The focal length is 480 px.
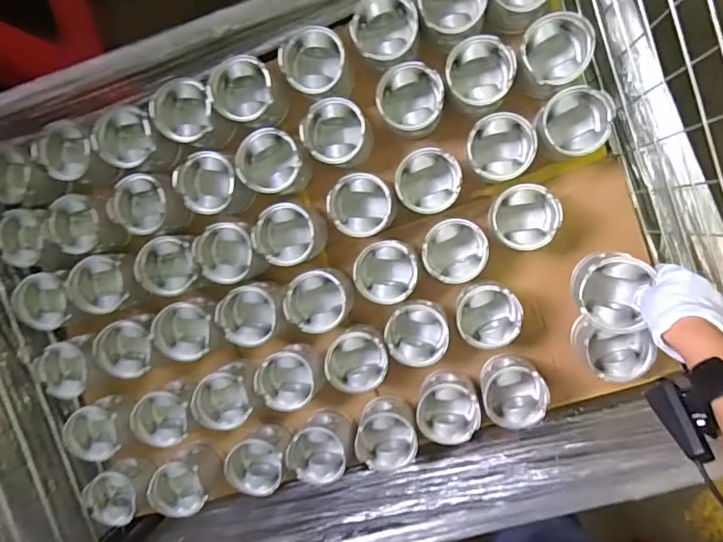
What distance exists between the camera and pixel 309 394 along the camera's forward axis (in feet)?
2.411

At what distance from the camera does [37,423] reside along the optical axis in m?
0.793

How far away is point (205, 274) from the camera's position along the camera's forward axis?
0.737 m

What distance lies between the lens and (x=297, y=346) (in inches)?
29.64

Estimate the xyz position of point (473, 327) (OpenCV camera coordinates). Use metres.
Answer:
(0.171, 0.086, 0.725)

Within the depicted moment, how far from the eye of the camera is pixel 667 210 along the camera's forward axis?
61.7 cm

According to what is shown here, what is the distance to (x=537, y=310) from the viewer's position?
736 millimetres

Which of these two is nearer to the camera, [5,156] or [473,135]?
[473,135]

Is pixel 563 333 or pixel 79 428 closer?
pixel 563 333

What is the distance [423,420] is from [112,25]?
104.3 cm

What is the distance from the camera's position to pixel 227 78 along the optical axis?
728 millimetres

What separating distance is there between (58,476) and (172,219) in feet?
1.484

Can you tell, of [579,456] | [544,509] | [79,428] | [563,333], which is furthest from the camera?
[79,428]

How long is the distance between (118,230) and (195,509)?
0.461m

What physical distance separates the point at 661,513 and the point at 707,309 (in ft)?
2.652

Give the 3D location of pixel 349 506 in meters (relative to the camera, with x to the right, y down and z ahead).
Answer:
(-0.017, 0.364, 0.748)

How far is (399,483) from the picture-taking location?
746mm

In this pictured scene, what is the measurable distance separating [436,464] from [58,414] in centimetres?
62.6

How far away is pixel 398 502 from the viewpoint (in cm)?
69.1

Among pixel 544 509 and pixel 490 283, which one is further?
pixel 490 283

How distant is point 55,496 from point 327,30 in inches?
32.22

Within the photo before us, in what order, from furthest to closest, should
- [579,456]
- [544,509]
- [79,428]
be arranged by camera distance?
[79,428]
[579,456]
[544,509]

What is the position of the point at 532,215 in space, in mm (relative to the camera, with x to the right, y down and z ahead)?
(250, -80, 692)
